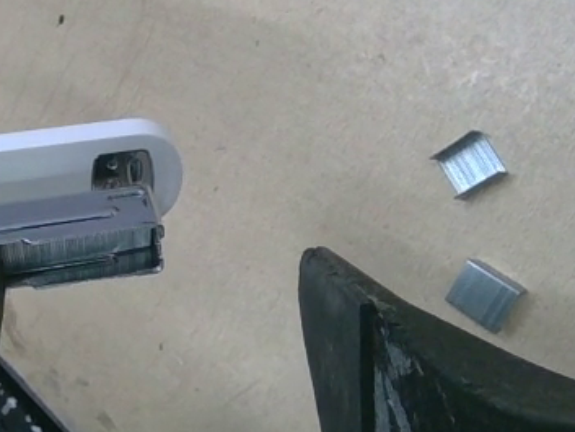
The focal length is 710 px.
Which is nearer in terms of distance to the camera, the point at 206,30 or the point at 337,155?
the point at 337,155

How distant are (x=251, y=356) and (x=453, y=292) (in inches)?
2.88

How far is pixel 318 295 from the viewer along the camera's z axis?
0.136 m

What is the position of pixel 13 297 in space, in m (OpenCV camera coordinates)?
(-0.125, 0.038, 0.309)

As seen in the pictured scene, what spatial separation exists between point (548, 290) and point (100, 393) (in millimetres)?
173

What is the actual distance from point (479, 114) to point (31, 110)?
0.194 m

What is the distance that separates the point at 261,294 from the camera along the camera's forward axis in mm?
233

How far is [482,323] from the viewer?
19.1 centimetres

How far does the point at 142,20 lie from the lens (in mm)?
260

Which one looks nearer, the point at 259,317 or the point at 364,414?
the point at 364,414

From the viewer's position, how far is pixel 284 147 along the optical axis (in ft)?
0.742

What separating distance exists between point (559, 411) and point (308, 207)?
6.05 inches

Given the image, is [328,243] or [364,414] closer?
[364,414]

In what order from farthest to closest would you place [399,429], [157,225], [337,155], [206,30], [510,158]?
[206,30]
[337,155]
[510,158]
[157,225]
[399,429]

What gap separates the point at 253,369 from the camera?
0.235 metres

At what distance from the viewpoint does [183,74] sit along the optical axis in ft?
0.817

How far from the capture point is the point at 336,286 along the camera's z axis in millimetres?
123

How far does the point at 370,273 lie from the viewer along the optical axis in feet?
0.694

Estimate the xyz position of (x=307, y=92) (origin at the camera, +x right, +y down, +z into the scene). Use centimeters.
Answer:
(0.5, -3.8, 22.1)

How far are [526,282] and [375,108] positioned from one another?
0.061 meters

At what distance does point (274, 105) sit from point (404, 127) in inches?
1.76

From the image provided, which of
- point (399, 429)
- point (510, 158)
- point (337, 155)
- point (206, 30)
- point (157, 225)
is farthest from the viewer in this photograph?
point (206, 30)

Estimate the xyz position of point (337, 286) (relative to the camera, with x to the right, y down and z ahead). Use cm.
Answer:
(0.8, 1.2, 12.3)
